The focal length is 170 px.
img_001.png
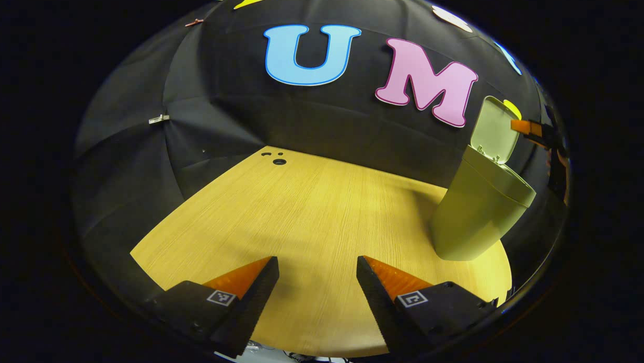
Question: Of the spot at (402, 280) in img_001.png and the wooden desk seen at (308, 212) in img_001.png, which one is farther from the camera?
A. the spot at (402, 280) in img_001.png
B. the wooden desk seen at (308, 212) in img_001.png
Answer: B. the wooden desk seen at (308, 212) in img_001.png

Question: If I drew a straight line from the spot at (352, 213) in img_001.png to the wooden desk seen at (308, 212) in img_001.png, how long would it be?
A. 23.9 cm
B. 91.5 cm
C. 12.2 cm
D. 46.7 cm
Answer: C. 12.2 cm

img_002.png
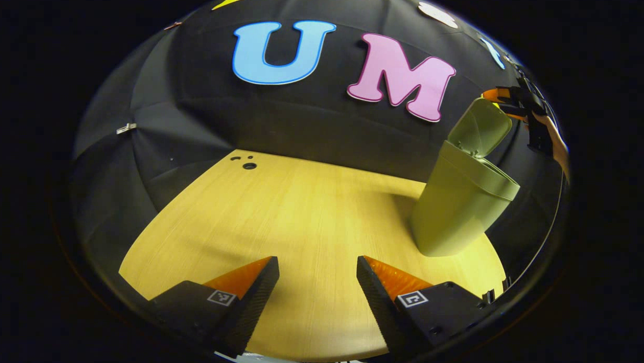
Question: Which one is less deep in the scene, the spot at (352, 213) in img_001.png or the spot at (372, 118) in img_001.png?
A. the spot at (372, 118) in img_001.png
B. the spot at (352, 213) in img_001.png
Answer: B. the spot at (352, 213) in img_001.png

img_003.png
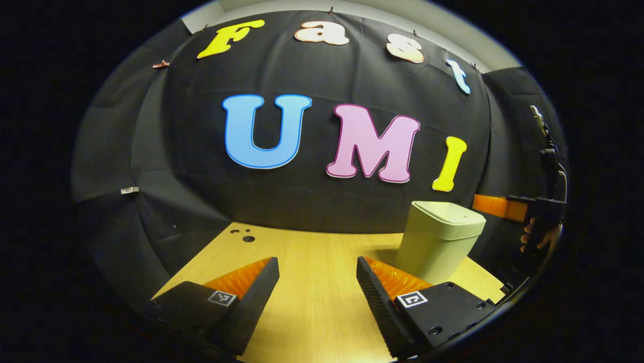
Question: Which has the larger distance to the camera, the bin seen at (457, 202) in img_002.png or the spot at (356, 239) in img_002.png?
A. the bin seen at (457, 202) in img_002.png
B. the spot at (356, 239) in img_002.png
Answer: B. the spot at (356, 239) in img_002.png

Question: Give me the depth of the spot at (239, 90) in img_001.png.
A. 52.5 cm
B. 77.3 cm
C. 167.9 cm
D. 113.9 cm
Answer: A. 52.5 cm

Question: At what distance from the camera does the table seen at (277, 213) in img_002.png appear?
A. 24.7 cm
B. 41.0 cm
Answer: B. 41.0 cm

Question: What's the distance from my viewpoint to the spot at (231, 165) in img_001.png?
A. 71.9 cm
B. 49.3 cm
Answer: A. 71.9 cm

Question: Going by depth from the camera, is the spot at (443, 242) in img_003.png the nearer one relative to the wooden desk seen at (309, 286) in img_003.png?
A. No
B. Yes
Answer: B. Yes

